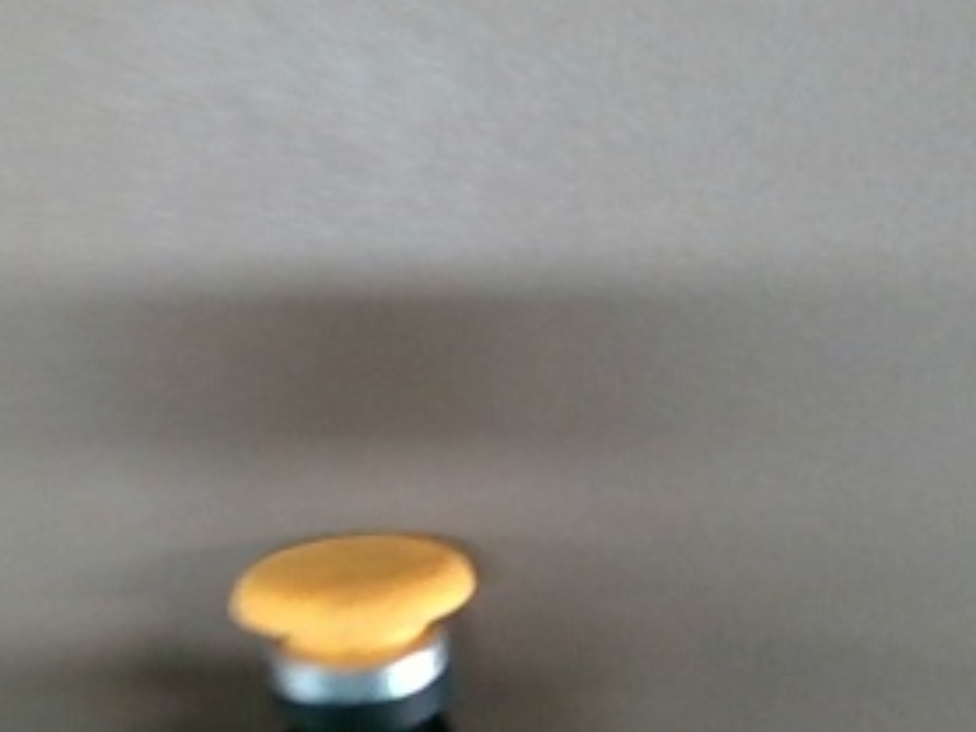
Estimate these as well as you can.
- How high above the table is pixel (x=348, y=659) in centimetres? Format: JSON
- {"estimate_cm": 2.6}
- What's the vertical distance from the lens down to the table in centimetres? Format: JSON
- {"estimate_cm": 23.0}
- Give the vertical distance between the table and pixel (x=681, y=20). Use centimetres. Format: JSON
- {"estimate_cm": 0.0}
